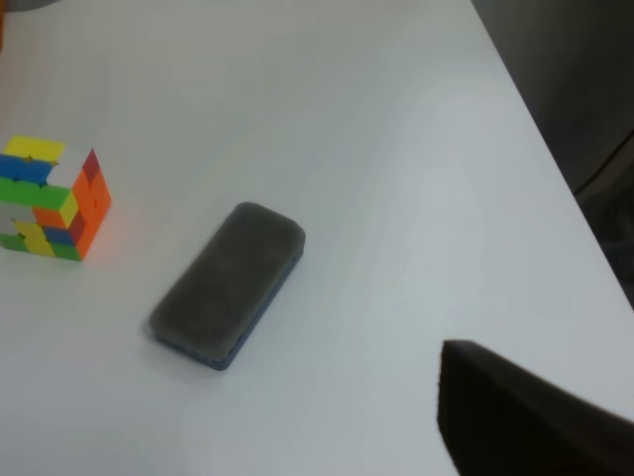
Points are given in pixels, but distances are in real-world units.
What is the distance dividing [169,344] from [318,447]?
4.35 inches

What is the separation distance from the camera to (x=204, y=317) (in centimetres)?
36.4

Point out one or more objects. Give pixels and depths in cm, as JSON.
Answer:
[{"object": "white table", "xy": [357, 130], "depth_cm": 50.0}, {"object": "colored puzzle cube", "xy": [54, 198], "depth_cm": 35.8}, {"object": "gray block", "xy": [229, 283], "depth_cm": 37.8}]

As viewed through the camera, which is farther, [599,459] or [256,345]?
[256,345]

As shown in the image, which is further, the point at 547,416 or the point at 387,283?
the point at 387,283

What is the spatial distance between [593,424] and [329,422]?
11.25 inches

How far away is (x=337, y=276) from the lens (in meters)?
0.41

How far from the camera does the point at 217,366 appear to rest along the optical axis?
35.7 centimetres

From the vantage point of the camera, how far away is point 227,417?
35.3cm

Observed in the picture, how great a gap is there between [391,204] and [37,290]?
0.828 feet

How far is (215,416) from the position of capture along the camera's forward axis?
353mm

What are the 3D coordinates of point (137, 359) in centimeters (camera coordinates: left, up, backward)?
(10.9, -7.6, -36.8)

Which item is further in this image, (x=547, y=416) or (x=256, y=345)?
(x=256, y=345)

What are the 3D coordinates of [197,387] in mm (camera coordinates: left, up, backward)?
(71, -91, -362)

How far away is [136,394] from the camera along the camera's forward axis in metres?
0.36

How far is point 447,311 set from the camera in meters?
0.41

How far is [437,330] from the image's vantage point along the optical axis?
397 mm
